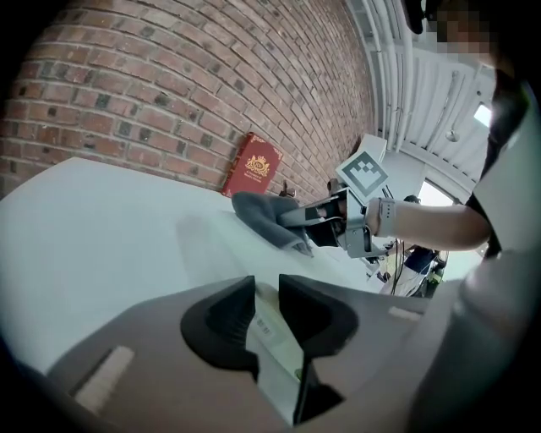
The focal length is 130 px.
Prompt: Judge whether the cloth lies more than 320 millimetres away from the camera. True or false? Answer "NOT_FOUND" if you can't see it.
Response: false

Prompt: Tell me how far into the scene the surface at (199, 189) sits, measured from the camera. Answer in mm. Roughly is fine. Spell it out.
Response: four hundred seventeen millimetres

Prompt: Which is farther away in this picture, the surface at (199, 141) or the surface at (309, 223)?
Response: the surface at (199, 141)

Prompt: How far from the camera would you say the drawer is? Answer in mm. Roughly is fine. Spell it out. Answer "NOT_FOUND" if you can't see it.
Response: NOT_FOUND

